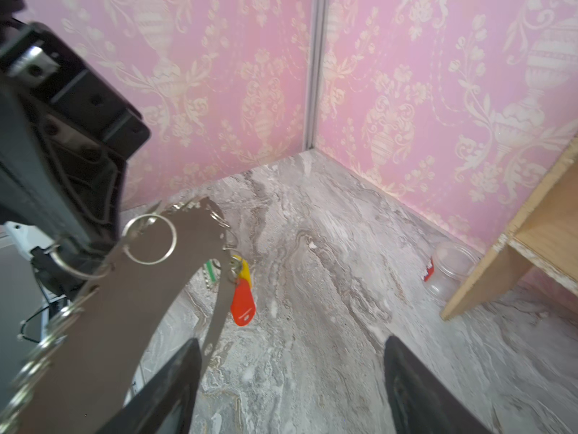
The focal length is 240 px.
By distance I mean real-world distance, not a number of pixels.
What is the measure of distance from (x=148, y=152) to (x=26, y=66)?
0.644 m

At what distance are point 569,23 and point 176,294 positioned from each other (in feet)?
2.161

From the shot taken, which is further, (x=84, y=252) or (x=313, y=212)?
(x=313, y=212)

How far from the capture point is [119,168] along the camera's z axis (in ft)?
0.514

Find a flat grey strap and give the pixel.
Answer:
(152, 300)

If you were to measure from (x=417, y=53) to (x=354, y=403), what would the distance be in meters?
0.699

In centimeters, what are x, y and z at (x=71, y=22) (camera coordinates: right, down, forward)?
(-44.3, -36.9, 49.0)

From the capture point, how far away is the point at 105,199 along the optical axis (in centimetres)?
13.3

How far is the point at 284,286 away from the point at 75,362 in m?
0.419

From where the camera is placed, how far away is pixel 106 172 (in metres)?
0.148

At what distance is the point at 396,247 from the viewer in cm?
60.0

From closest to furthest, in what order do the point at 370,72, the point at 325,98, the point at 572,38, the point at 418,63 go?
the point at 572,38
the point at 418,63
the point at 370,72
the point at 325,98

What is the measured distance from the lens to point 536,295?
20.28 inches

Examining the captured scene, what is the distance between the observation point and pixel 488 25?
45.8 centimetres

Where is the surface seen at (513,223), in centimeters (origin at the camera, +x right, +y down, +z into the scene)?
(29.8, 0.8, 32.0)

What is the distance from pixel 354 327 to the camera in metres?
0.452

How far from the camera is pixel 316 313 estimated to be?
470mm

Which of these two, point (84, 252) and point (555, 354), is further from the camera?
point (555, 354)
